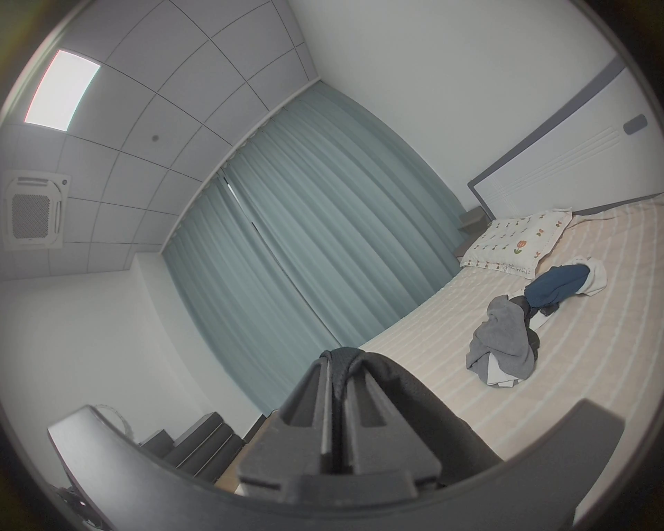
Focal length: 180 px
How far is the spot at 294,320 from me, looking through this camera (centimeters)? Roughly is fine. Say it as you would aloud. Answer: One hundred seventy-two centimetres.
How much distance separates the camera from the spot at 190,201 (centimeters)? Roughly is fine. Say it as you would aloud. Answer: One hundred ninety-five centimetres.
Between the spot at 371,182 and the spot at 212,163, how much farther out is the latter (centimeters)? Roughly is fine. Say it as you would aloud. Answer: Twenty-three centimetres.
